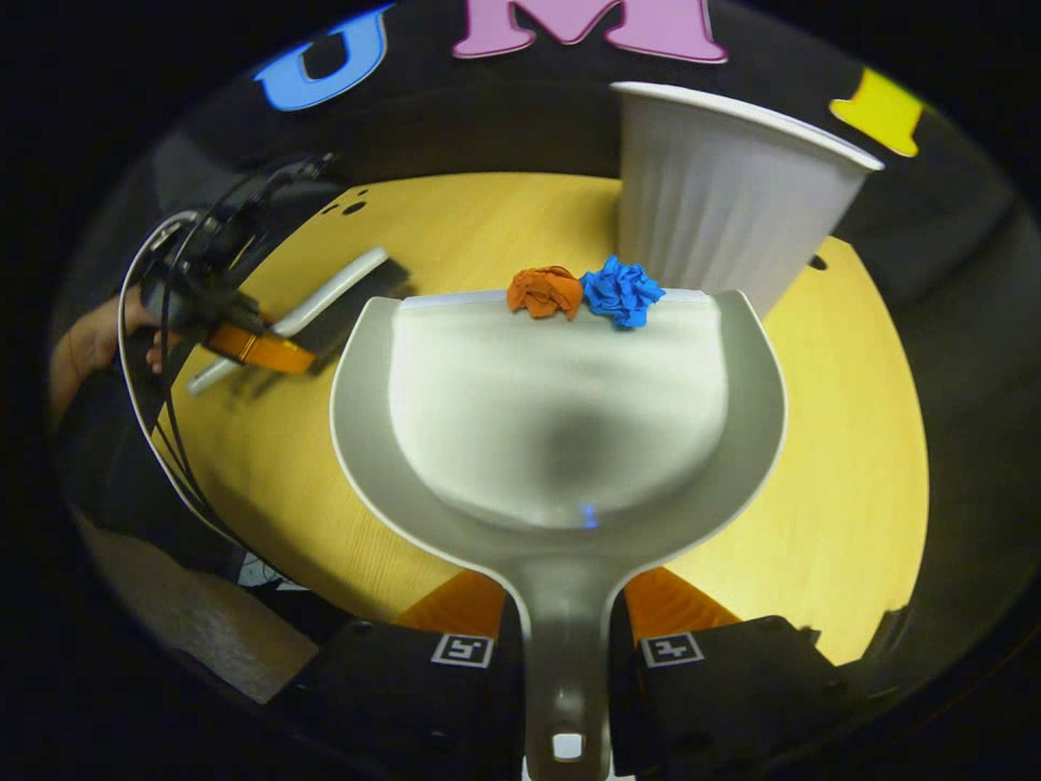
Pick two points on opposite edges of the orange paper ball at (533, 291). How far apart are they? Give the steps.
True size ≈ 4.0 cm
Edges: (506, 291), (582, 293)
Size in pixels = √((582 - 506)² + (293 - 291)²) = 76 px
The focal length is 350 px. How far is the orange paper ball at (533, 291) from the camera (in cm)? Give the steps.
Distance from the camera = focal length × true size / size in pixels = 350 × 4.0 / 76 = 18.4 cm
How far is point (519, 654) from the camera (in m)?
0.070
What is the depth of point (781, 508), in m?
0.194
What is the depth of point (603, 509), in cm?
15.2
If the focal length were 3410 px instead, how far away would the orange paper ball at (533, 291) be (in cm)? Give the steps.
Distance from the camera = focal length × true size / size in pixels = 3410 × 4.0 / 76 = 179.5 cm
